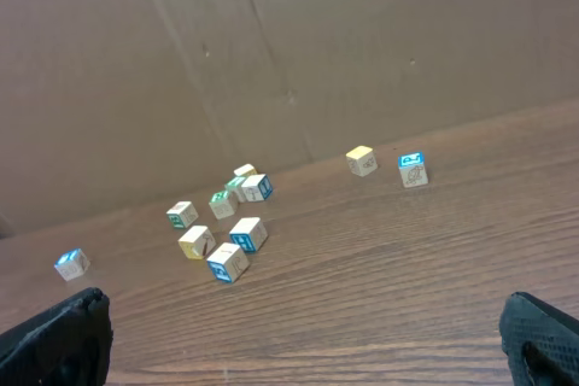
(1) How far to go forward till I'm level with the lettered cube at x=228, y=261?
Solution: 277 mm
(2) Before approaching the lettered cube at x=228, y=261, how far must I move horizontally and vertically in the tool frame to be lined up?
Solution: 97 mm to the left, 202 mm down
